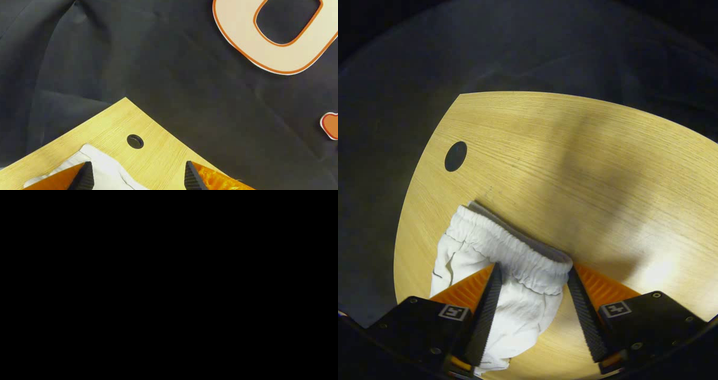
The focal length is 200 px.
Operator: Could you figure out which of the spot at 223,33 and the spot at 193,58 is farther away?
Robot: The spot at 193,58.
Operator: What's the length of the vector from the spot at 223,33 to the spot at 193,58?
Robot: Approx. 112 mm.
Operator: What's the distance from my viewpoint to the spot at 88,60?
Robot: Approx. 540 mm.
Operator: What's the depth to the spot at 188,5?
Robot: Approx. 435 mm.
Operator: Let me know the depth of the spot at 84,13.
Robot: Approx. 446 mm.
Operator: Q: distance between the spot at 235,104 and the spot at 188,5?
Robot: Approx. 311 mm.
